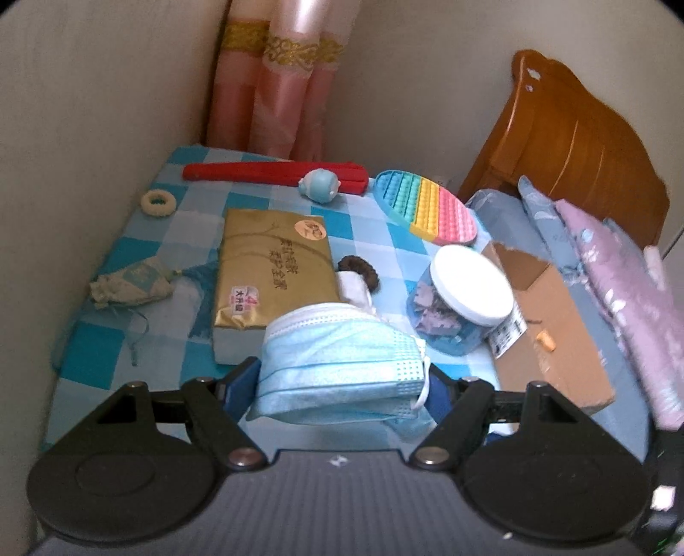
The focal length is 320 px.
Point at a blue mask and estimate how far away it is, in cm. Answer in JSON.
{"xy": [333, 363], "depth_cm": 12.0}
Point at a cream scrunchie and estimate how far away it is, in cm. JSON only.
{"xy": [167, 207], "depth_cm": 31.5}
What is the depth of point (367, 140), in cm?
110.2
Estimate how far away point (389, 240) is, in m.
0.41
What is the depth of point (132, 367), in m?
0.20
